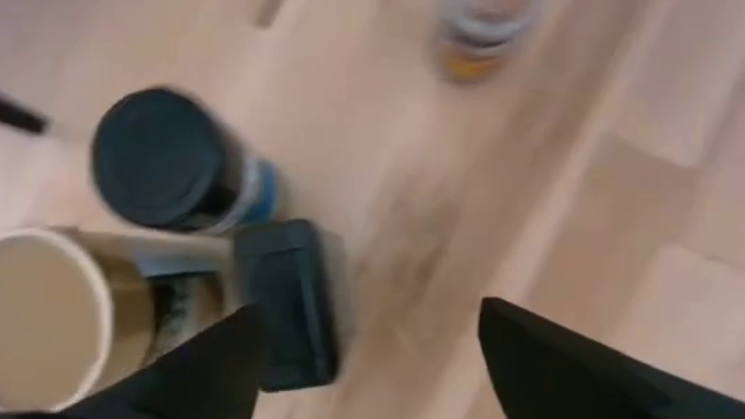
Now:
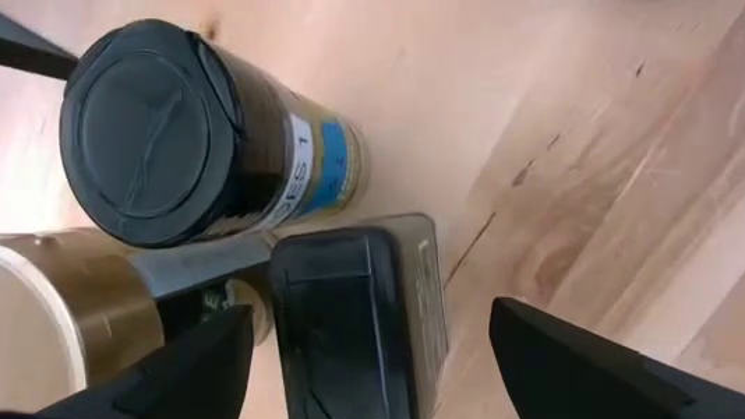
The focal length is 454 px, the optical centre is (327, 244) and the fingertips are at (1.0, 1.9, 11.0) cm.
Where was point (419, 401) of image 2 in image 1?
[335, 335]
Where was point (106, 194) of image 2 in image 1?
[123, 192]
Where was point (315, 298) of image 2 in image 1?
[262, 268]
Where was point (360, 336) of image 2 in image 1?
[292, 292]
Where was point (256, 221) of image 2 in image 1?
[215, 223]
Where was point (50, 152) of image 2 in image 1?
[9, 189]
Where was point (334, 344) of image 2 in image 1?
[275, 299]
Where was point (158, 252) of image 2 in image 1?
[150, 239]
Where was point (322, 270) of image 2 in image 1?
[269, 247]
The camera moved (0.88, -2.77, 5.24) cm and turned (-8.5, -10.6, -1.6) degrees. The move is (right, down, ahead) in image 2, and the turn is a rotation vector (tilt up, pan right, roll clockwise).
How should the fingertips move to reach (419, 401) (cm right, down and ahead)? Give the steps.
Same point in image 1: (335, 335)
Lens distortion: small
Corrected for the turn = (335, 335) rotated by (8.5, 10.6, 1.6) degrees = (418, 269)
Disparity in y = 269 - 401 = -132 px
Pixels from centre = 269 - 244 = 25 px
Depth = (focal length · move down - pixels from centre · move ahead) / disparity = (454 · (-2.77) - 25 · 5.24) / (-132) = (-1257.58 - 131) / (-132) = -1388.58 / (-132) = 10.5 cm
Right of the camera = (x - centre x) · depth / focal length = (419 - 327) · 10.5 / 454 = 2.1 cm
Down from the camera = (y - centre y) · depth / focal length = (401 - 244) · 10.5 / 454 = 3.6 cm
Offset = (right, down, depth) - fingertips = (2.1, 3.6, 10.5) - (1.0, 1.9, 11.0) = (1.1, 1.7, -0.5) cm
Would the fingertips close on that exact spot? maybe
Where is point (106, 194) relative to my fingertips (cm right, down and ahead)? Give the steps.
Same point in image 1: (123, 192)
Lens distortion: small
Corrected for the turn = (123, 192) rotated by (8.5, 10.6, 1.6) degrees = (215, 123)
Disparity in x = 215 - 106 = 109 px
Pixels from centre = 215 - 327 = -112 px
Depth = (focal length · move right - pixels from centre · move ahead) / disparity = (454 · 0.88 - (-112) · 5.24) / 109 = (399.52 - (-586.88)) / 109 = 986.4 / 109 = 9.0 cm
Right of the camera = (x - centre x) · depth / focal length = (106 - 327) · 9.0 / 454 = -4.4 cm
Down from the camera = (y - centre y) · depth / focal length = (194 - 244) · 9.0 / 454 = -1.0 cm
Offset = (right, down, depth) - fingertips = (-4.4, -1.0, 9.0) - (1.0, 1.9, 11.0) = (-5.4, -2.9, -2.0) cm
Would the fingertips close on that exact spot? no
